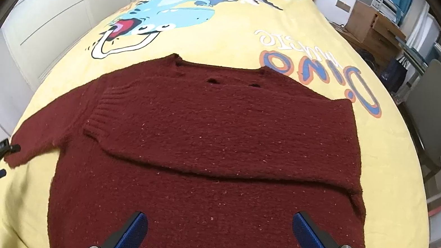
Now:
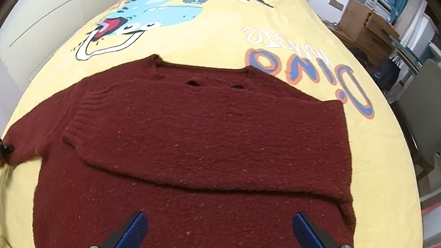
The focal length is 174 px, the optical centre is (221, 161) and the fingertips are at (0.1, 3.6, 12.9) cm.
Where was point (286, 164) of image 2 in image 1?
[301, 156]
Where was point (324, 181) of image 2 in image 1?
[335, 172]
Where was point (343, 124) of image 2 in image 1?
[352, 121]
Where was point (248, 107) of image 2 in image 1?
[265, 104]
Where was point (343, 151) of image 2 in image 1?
[352, 145]
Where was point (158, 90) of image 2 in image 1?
[179, 87]
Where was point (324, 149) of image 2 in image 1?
[335, 144]
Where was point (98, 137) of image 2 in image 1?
[121, 130]
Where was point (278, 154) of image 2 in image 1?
[294, 147]
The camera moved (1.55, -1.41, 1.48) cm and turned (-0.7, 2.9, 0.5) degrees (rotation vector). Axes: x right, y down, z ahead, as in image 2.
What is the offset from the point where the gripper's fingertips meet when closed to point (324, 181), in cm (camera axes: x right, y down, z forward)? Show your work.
Same point in image 1: (335, 172)
Lens distortion: too large to triangulate
Estimated depth ~ 19.0 cm
Right of the camera ~ 12.8 cm
Down from the camera ~ 2.5 cm
Offset = (right, down, depth) - fingertips = (12.8, 2.5, 19.0) - (0.1, 3.6, 12.9) = (12.7, -1.1, 6.1) cm
Between the fingers? no
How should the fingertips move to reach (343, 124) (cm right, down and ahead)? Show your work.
Same point in image 1: (352, 121)
Lens distortion: too large to triangulate
Estimated depth ~ 21.8 cm
Right of the camera ~ 19.0 cm
Down from the camera ~ -5.7 cm
Offset = (right, down, depth) - fingertips = (19.0, -5.7, 21.8) - (0.1, 3.6, 12.9) = (18.9, -9.3, 8.9) cm
Between the fingers? no
